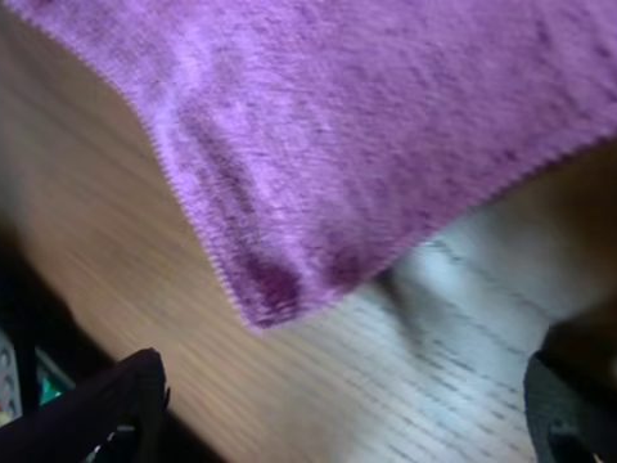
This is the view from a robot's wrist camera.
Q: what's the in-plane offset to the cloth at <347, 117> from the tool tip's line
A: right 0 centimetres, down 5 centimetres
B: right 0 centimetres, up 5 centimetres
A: B
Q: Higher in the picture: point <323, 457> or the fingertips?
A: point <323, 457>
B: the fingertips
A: B
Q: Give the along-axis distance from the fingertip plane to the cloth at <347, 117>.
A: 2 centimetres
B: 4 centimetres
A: B
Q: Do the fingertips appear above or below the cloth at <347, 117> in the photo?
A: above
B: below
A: B
